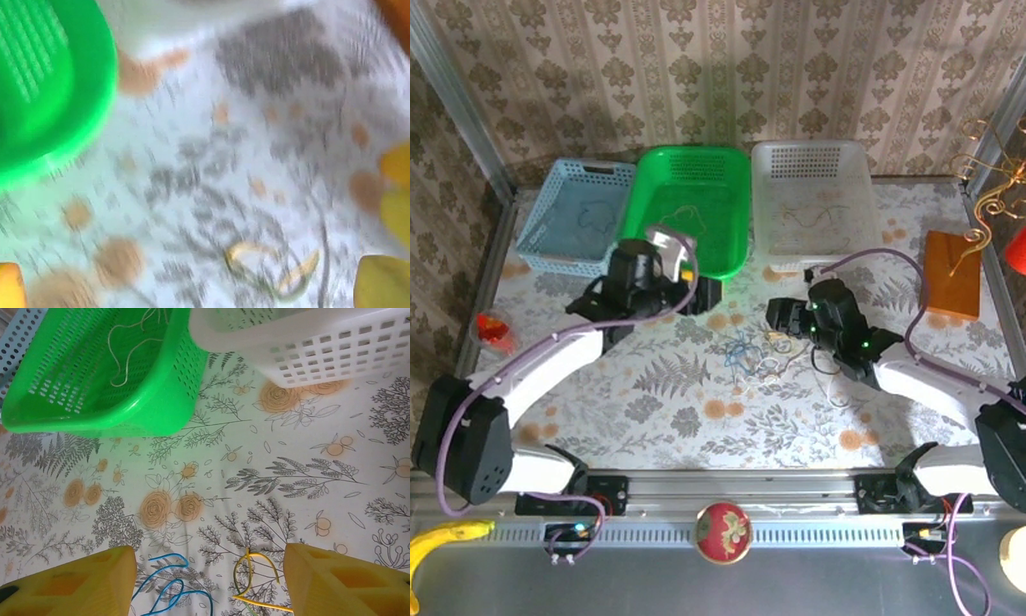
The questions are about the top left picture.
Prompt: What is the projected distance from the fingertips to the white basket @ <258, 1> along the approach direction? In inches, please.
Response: 8.0 inches

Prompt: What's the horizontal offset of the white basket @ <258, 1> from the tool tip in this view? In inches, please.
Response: 1.7 inches right

